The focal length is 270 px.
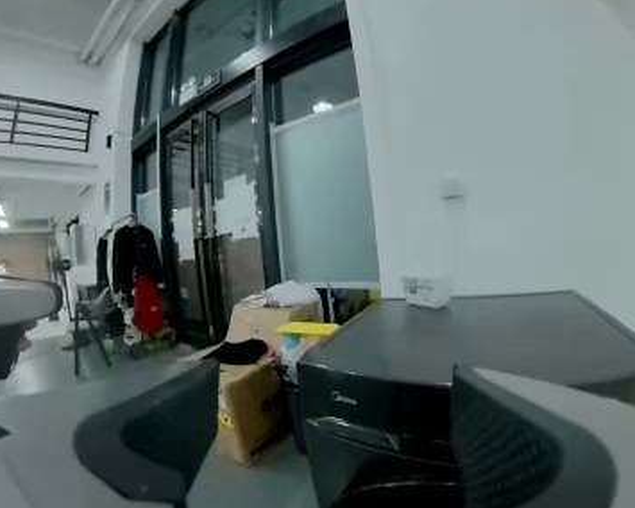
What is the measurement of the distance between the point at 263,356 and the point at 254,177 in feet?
4.705

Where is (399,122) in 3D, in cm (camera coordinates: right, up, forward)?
(39.8, 64.2, 118.7)

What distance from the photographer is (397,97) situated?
3.844ft

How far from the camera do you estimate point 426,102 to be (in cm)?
110.2

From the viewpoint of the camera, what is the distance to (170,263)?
3039mm

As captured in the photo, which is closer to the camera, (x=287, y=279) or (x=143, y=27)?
(x=287, y=279)

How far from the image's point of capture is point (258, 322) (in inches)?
61.37

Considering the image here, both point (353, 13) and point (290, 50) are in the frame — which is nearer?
point (353, 13)

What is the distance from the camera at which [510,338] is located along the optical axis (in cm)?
41.2

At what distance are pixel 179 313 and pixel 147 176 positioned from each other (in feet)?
6.847

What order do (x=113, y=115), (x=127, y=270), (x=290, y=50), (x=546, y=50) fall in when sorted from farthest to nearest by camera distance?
1. (x=113, y=115)
2. (x=127, y=270)
3. (x=290, y=50)
4. (x=546, y=50)

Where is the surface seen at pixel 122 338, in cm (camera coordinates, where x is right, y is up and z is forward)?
(-232.2, -102.9, 280.1)

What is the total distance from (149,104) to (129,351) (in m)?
3.529

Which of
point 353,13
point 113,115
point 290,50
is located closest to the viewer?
point 353,13

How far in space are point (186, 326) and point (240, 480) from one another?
2.286m

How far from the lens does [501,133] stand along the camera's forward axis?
944 mm

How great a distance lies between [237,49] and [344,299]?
275.5 cm

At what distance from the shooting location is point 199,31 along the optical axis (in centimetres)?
281.1

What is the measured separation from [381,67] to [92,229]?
5.357 m

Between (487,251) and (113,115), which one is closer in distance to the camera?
(487,251)

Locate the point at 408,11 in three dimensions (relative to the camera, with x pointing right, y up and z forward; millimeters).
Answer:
(467, 1281, 1064)

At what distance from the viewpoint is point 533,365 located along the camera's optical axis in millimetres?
309

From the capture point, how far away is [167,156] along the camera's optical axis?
3.027 m
